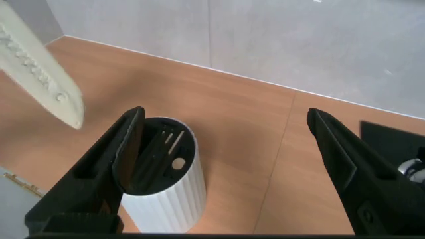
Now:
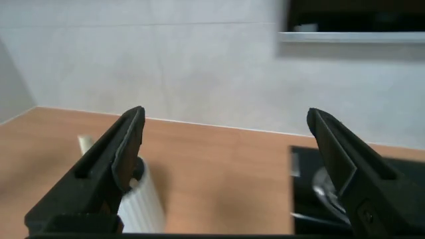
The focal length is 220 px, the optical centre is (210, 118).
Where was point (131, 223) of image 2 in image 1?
[176, 210]
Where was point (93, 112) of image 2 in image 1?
[124, 49]
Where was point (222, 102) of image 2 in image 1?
[280, 54]
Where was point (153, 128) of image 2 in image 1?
[192, 77]
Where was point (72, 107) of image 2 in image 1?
[102, 41]
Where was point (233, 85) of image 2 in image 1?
[301, 34]
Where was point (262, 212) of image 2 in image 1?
[322, 201]
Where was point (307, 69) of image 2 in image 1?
[424, 19]
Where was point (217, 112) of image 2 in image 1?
[271, 66]
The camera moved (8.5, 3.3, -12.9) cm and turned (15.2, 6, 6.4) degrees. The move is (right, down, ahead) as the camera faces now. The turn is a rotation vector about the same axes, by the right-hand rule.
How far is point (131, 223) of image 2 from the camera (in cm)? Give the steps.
In image 1: (176, 210)
Lens distortion: small
Without the rotation = (176, 210) rotated by (-15.2, -6, -6.4) degrees = (160, 298)
Disparity in y = 298 - 223 = 75 px
Pixels from centre = 298 - 118 = 180 px
Depth = (focal length * move down - pixels from centre * move ahead) / disparity = (220 * 3.3 - 180 * (-12.9)) / 75 = (726 - (-2322)) / 75 = 3048 / 75 = 40.6 cm
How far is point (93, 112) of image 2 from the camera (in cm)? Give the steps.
In image 1: (124, 49)
Lens distortion: small
Without the rotation = (124, 49) rotated by (-15.2, -6, -6.4) degrees = (96, 119)
Disparity in y = 119 - 112 = 7 px, too small to triangulate
Estimated depth ~ 105.0 cm
